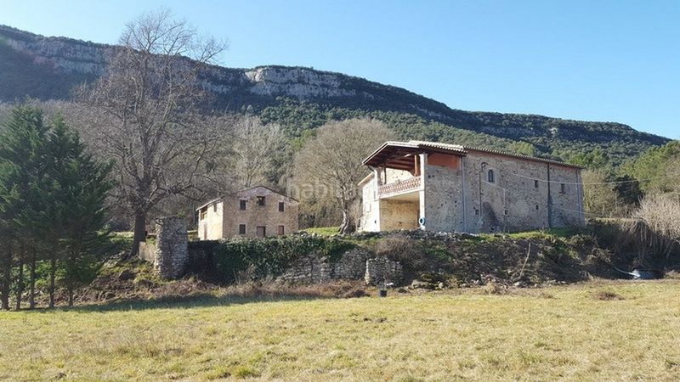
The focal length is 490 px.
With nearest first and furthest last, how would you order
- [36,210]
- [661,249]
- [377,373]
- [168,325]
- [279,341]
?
[377,373] → [279,341] → [168,325] → [36,210] → [661,249]

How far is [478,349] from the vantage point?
9.16 meters

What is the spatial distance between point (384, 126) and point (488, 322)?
38917mm

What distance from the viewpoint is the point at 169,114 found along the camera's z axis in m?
27.3

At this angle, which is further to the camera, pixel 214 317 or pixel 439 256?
pixel 439 256

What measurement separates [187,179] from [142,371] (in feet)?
65.5

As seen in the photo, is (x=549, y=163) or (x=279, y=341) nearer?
(x=279, y=341)

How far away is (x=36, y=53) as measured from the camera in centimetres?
7456

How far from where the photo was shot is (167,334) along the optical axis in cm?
1138

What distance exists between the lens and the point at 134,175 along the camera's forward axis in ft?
87.8

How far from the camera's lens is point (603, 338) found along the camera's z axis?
9.74 meters

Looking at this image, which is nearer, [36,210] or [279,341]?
[279,341]

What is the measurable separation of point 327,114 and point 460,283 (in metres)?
57.9

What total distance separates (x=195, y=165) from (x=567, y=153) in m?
58.3

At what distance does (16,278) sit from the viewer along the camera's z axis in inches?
846

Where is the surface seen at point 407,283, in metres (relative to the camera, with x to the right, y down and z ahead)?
(3.02, 4.12, 22.05)

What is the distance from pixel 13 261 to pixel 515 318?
2037 cm

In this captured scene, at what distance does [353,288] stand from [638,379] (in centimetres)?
1443

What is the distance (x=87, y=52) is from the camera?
7912cm

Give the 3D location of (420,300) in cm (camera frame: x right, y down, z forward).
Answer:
(279, 382, 1716)

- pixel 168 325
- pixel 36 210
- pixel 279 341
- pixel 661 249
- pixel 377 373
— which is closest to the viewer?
pixel 377 373

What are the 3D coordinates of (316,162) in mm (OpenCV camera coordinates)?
(-2034, -2478, 42969)

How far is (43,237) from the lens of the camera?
20188 mm
